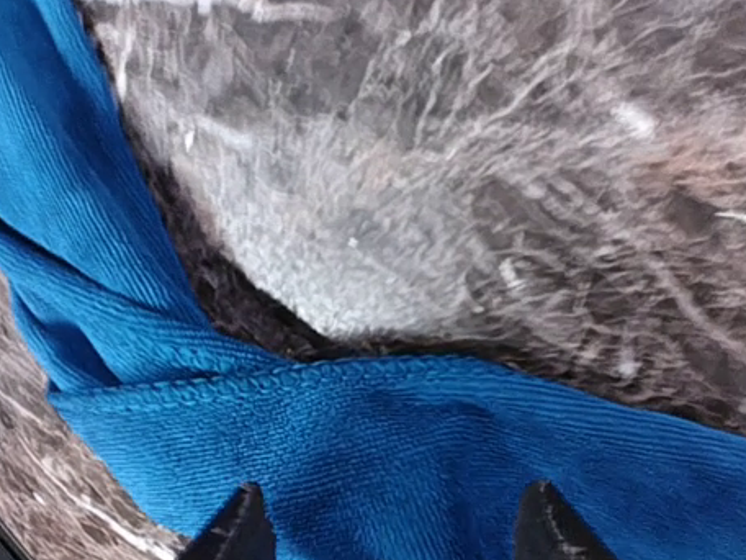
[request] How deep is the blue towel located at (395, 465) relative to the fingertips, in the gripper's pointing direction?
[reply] 12 mm.
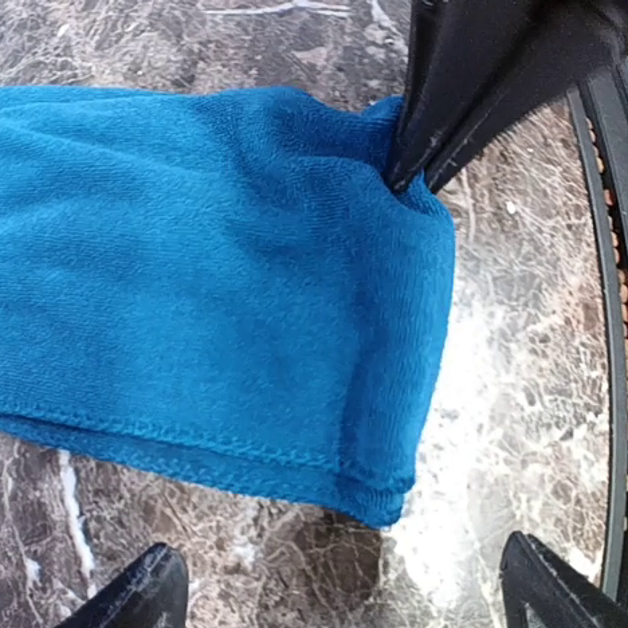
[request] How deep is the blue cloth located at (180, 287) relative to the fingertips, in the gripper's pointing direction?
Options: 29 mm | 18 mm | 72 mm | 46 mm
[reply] 72 mm
